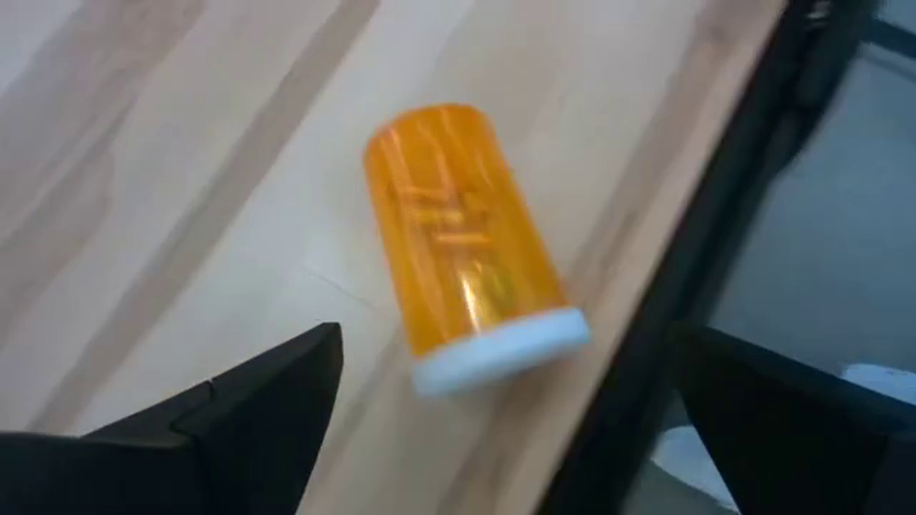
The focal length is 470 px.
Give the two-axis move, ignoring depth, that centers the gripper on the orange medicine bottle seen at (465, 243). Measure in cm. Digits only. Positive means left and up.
[0.9, 2.3]

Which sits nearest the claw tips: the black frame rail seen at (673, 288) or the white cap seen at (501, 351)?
white cap

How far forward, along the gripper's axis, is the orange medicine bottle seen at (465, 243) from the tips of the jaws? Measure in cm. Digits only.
0.5

